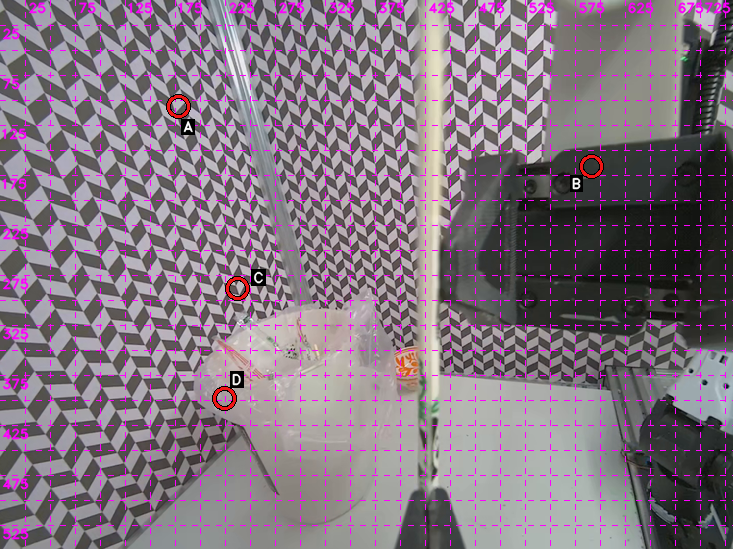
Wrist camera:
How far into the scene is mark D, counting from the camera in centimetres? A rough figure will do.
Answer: 40
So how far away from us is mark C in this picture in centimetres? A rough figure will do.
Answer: 76
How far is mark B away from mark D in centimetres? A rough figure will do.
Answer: 41
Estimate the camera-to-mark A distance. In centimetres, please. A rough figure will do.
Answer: 66
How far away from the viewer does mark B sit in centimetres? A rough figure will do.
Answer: 12
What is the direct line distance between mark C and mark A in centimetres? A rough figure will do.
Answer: 32
